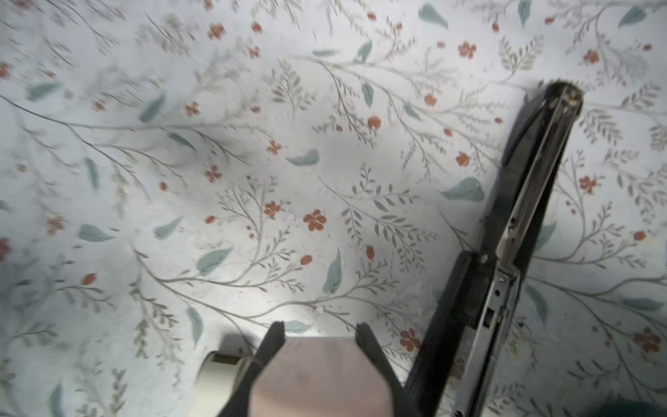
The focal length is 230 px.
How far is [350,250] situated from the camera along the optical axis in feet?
0.590

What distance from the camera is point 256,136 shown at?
203 mm

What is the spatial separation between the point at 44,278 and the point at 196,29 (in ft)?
0.785

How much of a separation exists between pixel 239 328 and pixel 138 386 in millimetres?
79

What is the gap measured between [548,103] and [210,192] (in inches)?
10.45

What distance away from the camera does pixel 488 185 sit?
0.186 m

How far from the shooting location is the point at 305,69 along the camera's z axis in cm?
21.5

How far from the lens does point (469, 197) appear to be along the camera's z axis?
185 mm

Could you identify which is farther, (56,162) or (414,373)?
(56,162)

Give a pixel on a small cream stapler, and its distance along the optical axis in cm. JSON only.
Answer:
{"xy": [216, 368], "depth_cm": 14.4}

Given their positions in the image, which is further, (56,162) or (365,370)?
(56,162)

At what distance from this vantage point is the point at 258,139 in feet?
0.662

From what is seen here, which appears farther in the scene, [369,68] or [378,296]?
[369,68]

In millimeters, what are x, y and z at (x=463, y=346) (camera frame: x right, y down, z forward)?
(86, 81, 141)

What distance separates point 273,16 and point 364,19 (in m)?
0.088

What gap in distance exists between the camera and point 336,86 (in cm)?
21.0

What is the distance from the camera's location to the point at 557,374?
0.159 metres

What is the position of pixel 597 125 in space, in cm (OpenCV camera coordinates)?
(23.0, -6.0, 19.4)
